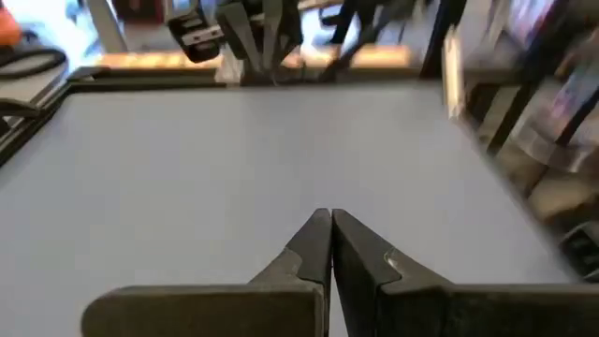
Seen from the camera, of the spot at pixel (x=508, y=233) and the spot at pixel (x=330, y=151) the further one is the spot at pixel (x=330, y=151).
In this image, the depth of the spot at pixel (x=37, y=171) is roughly 0.439 m.
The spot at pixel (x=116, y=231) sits 0.361 m from the camera.
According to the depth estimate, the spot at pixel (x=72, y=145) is 0.483 m from the camera.
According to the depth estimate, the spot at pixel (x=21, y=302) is 0.301 m from the camera.
